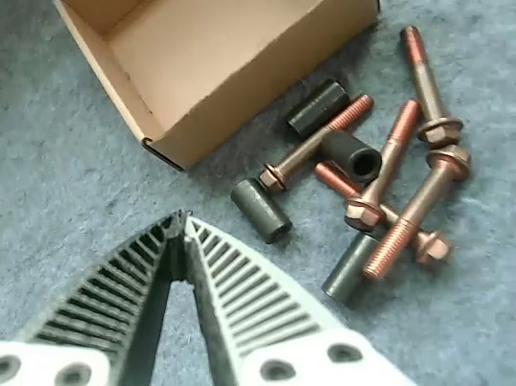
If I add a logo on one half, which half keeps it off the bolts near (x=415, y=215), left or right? left
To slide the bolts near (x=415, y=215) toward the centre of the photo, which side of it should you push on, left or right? right
